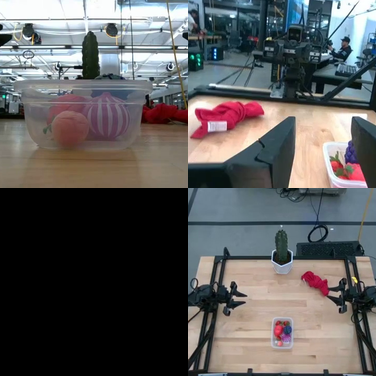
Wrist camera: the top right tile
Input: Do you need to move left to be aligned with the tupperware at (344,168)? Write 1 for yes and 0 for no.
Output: 0
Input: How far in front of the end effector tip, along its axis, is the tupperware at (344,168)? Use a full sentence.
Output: Counting only the direction the gripper points, the tupperware at (344,168) is ahead of the jaw tips by 18.1 centimetres.
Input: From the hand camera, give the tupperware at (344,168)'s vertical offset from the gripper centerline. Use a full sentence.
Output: Aligning the fingers with the tupperware at (344,168), as seen in the wrist camera, takes a vertical move of 19.3 centimetres down.
